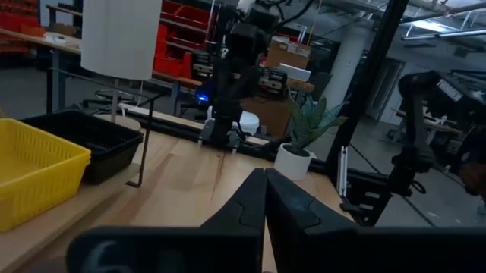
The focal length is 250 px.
Input: For someone facing the lens head-on, which arm, right or left, would have to reach across their body to touch the black basket at (107, 135)?
Output: Left
Input: Reading the photo right to left like a line of Arabic text, do you come to the yellow basket at (29, 151) after or before the photo's centre?
Output: After
